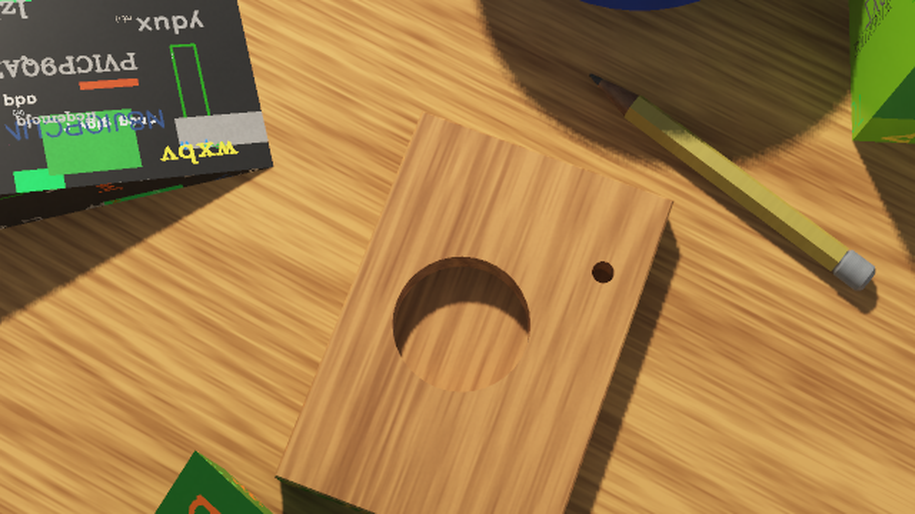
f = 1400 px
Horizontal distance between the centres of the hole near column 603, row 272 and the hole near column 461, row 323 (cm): 3.6
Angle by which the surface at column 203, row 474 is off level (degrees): 41
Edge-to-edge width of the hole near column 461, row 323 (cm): 3.3
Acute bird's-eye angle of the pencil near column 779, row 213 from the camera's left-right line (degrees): 39
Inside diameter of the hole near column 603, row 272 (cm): 0.5
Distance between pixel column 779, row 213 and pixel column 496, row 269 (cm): 7.1
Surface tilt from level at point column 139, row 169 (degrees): 21
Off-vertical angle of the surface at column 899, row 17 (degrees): 0
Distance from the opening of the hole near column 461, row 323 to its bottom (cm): 1.0
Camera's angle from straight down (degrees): 14
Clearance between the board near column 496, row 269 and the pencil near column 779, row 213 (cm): 1.2
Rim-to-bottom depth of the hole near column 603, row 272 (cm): 0.8
